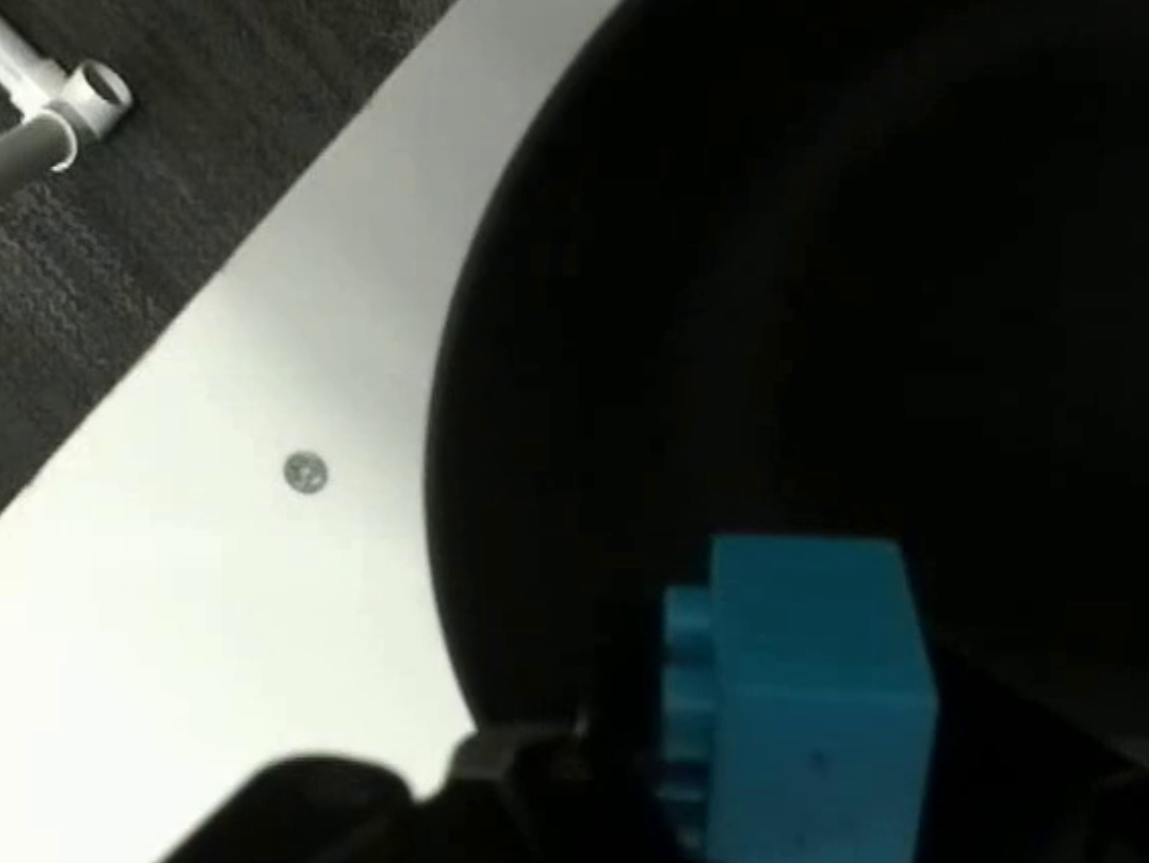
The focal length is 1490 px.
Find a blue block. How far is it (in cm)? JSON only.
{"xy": [800, 705], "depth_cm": 13.3}
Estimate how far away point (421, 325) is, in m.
0.240
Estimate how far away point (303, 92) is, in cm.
105.0
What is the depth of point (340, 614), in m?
0.270
